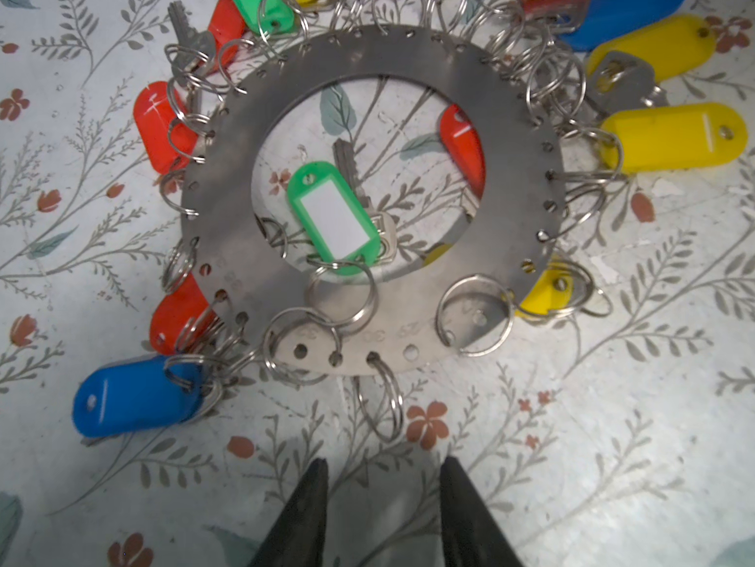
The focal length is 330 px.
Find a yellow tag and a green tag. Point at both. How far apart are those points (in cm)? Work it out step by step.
Yellow tag: at (690, 136), depth ≈ 11.4 cm
Green tag: at (340, 228), depth ≈ 12.2 cm
Gap across the image ≈ 12.6 cm
Depth gap = 12.2 - 11.4 = 0.8 cm
Total distance = sqrt(gap across the image^2 + depth gap^2) = sqrt(12.6^2 + 0.8^2) = 12.6 cm
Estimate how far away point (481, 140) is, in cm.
12.3
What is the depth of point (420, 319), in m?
0.10
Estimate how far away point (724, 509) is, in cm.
9.2
